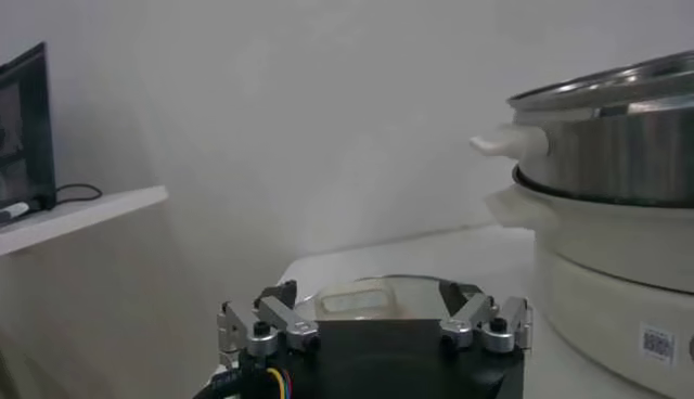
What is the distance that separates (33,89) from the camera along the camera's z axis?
0.597 meters

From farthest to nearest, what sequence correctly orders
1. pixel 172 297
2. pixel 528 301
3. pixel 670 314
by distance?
pixel 172 297 > pixel 528 301 > pixel 670 314

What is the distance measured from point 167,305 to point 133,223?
19.8 cm

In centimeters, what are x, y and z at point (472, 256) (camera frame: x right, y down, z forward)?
(18.2, 8.0, 53.3)

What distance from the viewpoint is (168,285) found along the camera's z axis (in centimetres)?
78.8

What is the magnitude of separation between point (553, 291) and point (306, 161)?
0.459 meters

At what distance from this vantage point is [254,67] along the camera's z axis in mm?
629

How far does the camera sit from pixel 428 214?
64.9 centimetres

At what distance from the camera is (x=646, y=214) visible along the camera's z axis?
212mm

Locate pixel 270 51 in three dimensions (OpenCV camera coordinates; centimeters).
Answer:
(-13.9, -26.3, 61.7)

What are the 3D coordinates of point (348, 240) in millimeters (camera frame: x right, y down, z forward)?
(-4, 71, 687)

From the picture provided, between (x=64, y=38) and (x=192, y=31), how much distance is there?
273 mm

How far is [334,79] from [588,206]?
468mm

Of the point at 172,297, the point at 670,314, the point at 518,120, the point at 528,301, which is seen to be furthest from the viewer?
the point at 172,297

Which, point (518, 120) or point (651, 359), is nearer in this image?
point (651, 359)

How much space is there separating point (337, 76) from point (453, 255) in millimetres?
353

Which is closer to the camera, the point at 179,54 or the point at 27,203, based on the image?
the point at 27,203

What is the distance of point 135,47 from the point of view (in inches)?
25.91

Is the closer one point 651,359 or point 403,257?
point 651,359

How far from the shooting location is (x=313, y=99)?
2.053 ft

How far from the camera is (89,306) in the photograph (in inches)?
33.29

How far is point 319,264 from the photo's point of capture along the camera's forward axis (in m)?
0.639

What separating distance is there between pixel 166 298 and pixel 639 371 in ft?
2.736
